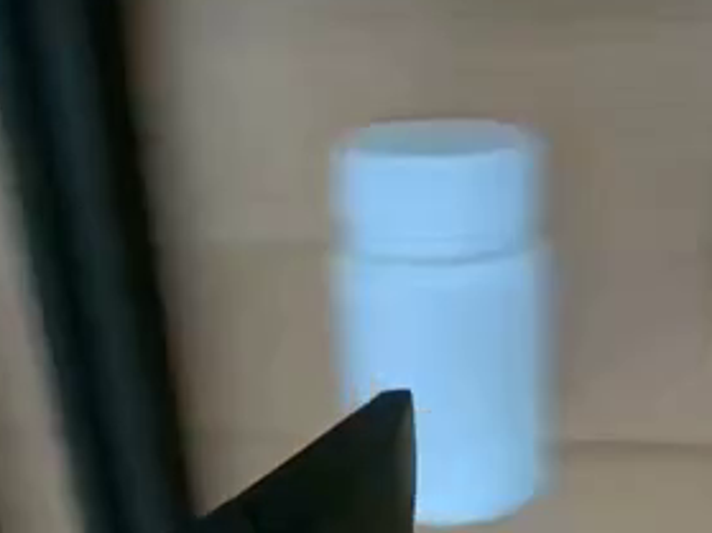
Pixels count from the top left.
From the camera's point of view, is point 498,248 more than 9.4 in away?
A) Yes
B) No

B)

is point 80,47 more distant from the lens than point 274,493
A) No
B) Yes

B)

I'd like to know which is nearer the camera: point 353,340 or point 59,475.
A) point 353,340
B) point 59,475

A)

Point 174,215 — depth?
A) 4 in
B) 7 in

B)

Tell me the distance from the viewpoint to point 366,11.
A) 6 in
B) 13 in
C) 9 in
D) 4 in

A)

